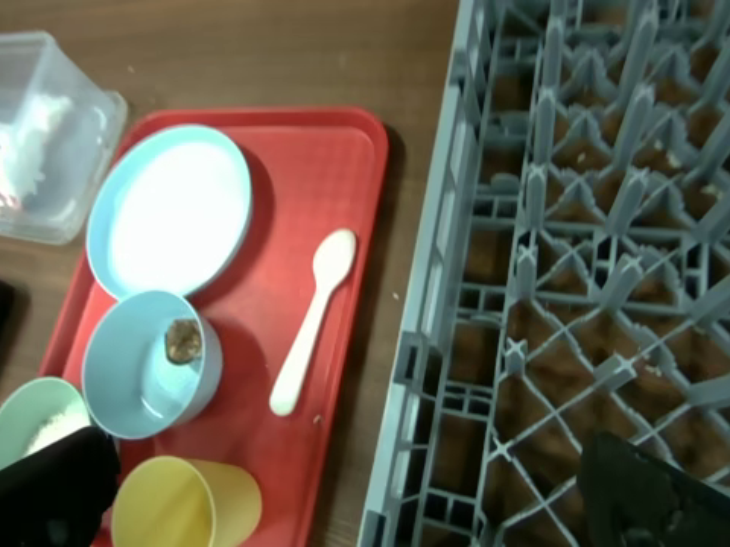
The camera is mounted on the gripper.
Input: Say the depth of point (453,111).
A: 19.1 centimeters B: 50.3 centimeters C: 11.8 centimeters D: 31.0 centimeters
Output: D
Input: Say the depth of point (189,509).
A: 17.0 centimeters B: 8.1 centimeters C: 3.9 centimeters D: 35.5 centimeters
Output: D
Input: Say the depth of point (581,63).
A: 37.2 centimeters B: 147.2 centimeters C: 74.0 centimeters
Output: A
Input: Say the depth of point (32,442).
A: 43.8 centimeters B: 94.1 centimeters
Output: A
